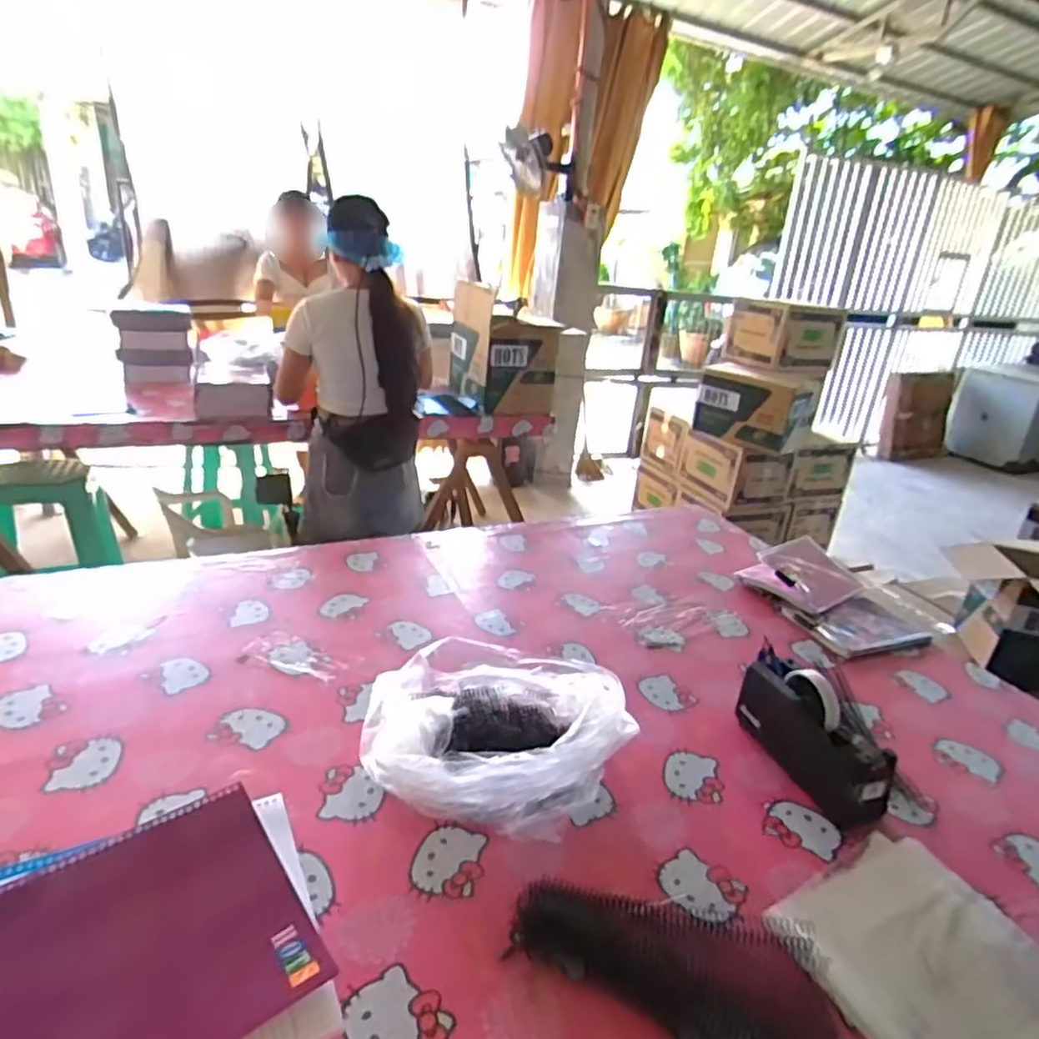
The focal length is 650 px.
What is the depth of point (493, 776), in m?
0.74
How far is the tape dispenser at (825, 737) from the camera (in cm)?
82.9
